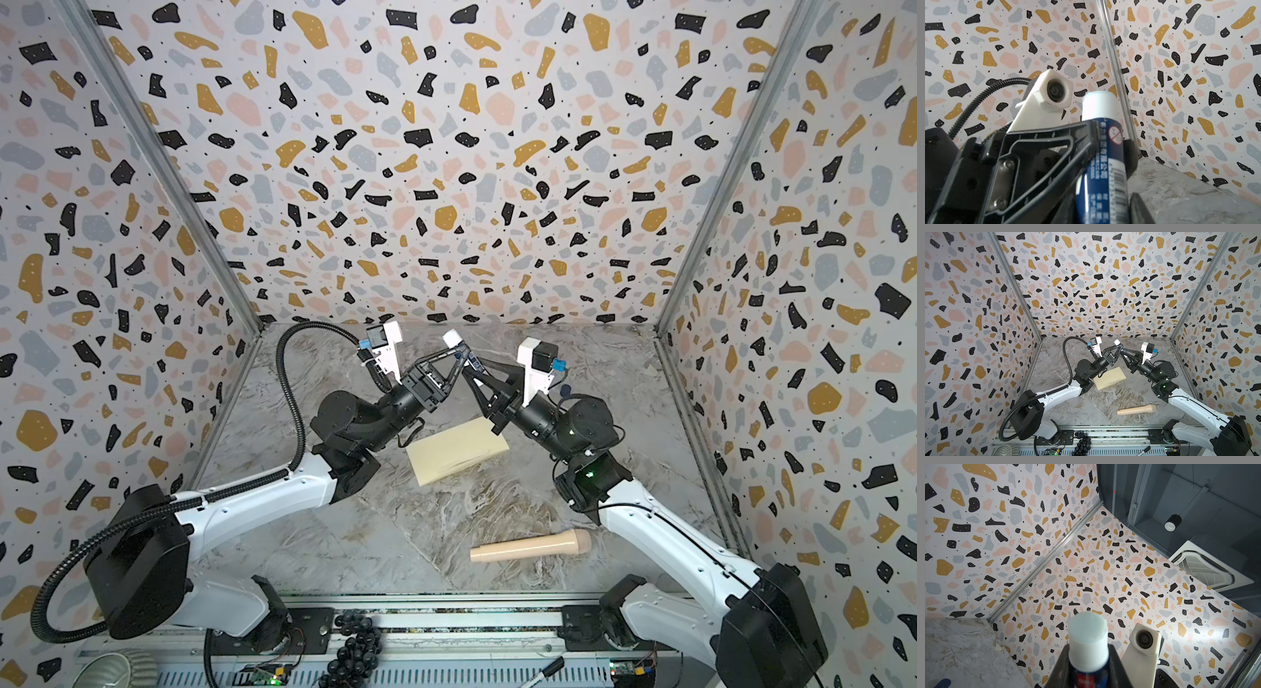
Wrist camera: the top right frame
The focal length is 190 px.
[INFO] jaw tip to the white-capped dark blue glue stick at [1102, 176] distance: 1.9 cm.
